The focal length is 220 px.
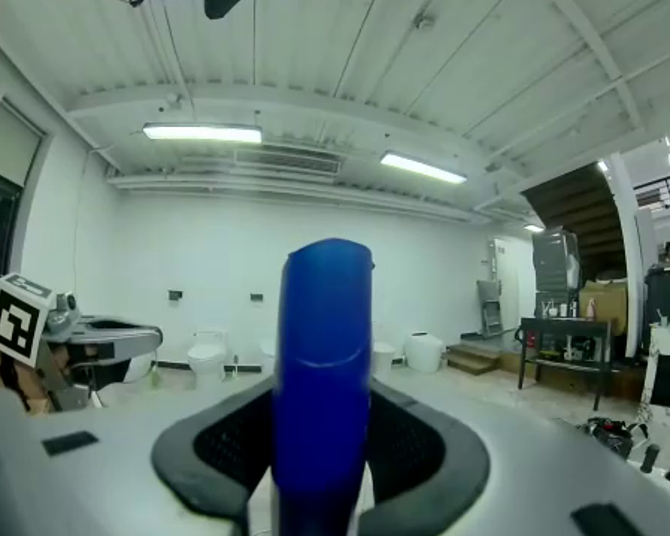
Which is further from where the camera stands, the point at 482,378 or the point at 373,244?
the point at 373,244

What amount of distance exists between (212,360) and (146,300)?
1458 millimetres

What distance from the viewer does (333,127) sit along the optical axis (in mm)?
2155

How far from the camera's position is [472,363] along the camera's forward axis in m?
2.85

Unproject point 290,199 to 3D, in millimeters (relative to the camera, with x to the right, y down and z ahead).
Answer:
(-635, -985, 3118)

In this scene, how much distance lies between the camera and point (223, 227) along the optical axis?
2.90 metres

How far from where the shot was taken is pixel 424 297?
3.54 metres

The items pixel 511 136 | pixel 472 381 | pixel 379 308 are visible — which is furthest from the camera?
pixel 379 308

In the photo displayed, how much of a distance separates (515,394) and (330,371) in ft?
9.84

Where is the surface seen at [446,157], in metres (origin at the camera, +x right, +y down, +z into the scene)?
(1.404, -1.375, 2.521)

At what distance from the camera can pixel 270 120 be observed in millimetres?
2017

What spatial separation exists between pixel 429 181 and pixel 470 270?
6.236 feet

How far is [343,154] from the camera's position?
2.33 meters

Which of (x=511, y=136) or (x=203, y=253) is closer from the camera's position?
(x=511, y=136)

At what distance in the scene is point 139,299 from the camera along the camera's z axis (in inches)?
98.42

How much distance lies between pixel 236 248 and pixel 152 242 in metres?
1.24

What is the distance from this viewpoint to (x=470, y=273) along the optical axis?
3.88 meters

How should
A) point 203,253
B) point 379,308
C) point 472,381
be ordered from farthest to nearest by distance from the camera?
point 379,308
point 203,253
point 472,381

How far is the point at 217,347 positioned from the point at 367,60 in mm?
3141

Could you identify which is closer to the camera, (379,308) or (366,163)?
(366,163)

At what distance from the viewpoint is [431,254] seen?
3669 mm

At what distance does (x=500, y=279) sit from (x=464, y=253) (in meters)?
1.09

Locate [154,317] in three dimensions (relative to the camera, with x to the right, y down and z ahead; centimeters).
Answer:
(-246.4, 67.6, 254.0)
